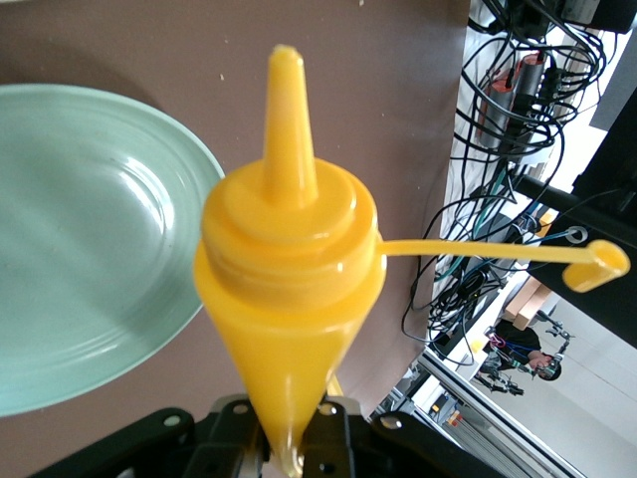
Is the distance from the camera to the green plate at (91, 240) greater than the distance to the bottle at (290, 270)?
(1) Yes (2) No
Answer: 1
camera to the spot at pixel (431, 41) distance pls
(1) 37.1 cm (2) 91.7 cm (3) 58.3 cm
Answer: 1
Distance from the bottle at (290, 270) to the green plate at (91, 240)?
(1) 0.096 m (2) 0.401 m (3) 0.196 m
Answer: 3
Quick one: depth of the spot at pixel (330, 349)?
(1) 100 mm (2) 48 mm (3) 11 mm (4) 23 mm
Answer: 1
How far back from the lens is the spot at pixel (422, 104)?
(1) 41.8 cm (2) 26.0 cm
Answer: 1
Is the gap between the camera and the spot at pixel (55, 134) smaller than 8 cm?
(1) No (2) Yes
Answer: 1
